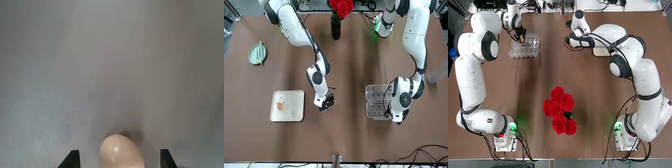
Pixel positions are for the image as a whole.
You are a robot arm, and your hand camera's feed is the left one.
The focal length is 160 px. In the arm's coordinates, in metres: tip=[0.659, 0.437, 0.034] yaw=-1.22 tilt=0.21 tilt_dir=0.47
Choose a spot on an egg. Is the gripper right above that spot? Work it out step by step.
Egg: pixel (121, 162)
Spot straight below the gripper: (121, 152)
Gap right in the picture ≈ 0.002 m
Gap up in the picture ≈ -0.007 m
Picture right, in the arm's axes = (cos(yaw), sin(yaw)) = (cos(-1.22), sin(-1.22)) = (0.344, -0.939)
Picture up, in the arm's axes = (-sin(yaw), cos(yaw)) = (0.939, 0.344)
Move = gap right × picture right + gap up × picture up = 0.002 × (0.344, -0.939) + (-0.007) × (0.939, 0.344) = (-0.006, -0.004) m
New position = tip + move = (0.659, 0.437) + (-0.006, -0.004) = (0.653, 0.433) m
Distance to move = √((-0.006)² + (-0.004)²) = 0.007 m
Lined up (within 0.02 m)? 0.007 < 0.02, so yes
